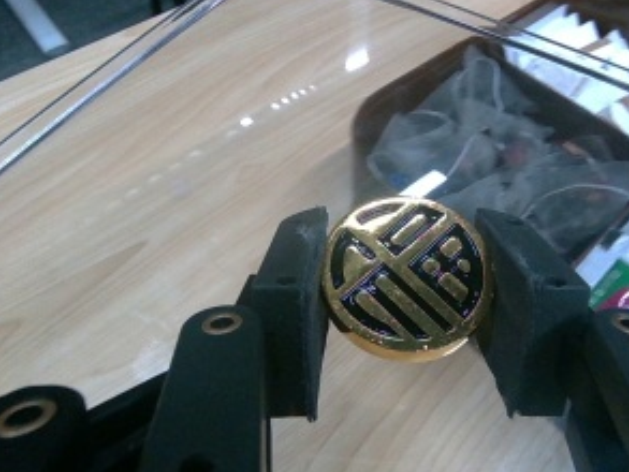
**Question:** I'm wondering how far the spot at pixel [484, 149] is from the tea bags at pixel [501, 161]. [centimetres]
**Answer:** 1.1 cm

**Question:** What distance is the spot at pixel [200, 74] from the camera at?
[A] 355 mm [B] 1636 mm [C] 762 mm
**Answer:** [A] 355 mm

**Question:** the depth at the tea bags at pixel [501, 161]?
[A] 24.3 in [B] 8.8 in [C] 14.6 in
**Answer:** [B] 8.8 in

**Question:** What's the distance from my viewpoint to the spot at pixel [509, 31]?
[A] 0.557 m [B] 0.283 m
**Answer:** [B] 0.283 m

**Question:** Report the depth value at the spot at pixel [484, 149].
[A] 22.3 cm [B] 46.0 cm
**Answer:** [A] 22.3 cm

